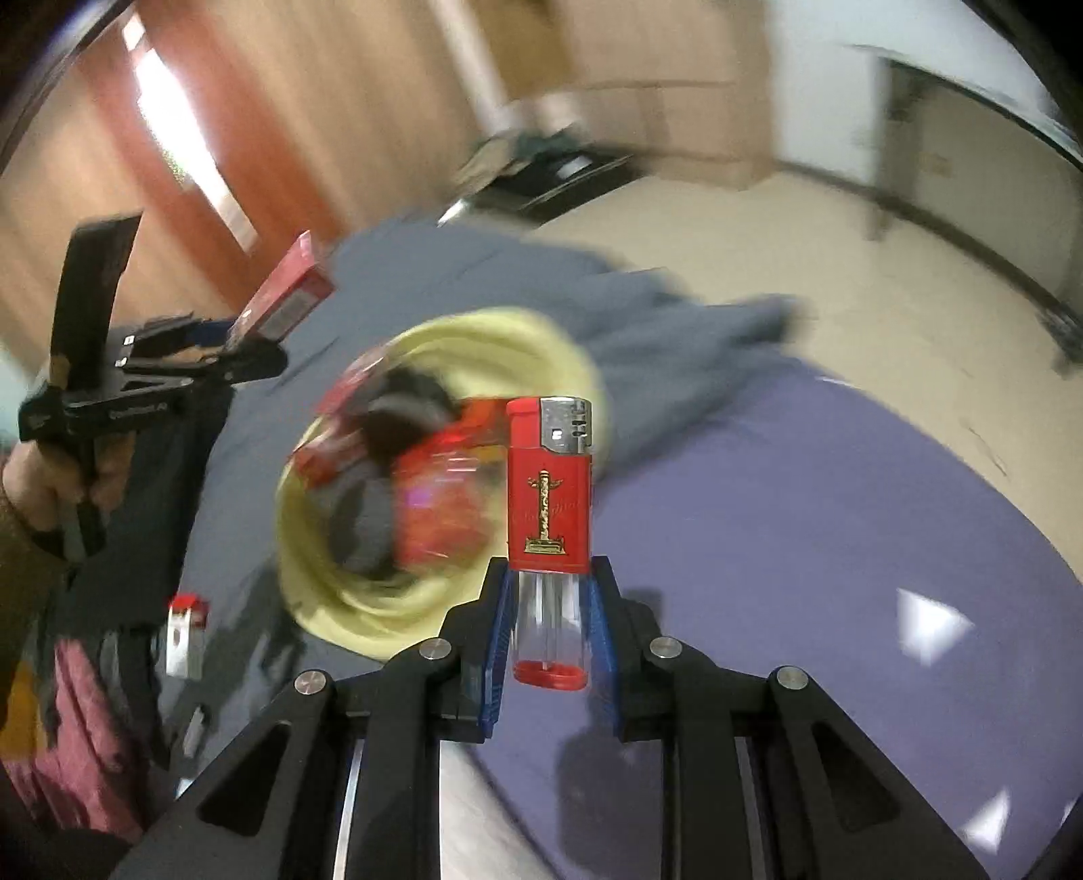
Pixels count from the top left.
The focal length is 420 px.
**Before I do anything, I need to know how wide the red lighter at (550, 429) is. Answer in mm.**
21 mm

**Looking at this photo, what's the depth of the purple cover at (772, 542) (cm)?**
24.2 cm

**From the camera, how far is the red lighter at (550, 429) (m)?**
0.111 m

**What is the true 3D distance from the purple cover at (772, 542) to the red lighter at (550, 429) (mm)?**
204 mm

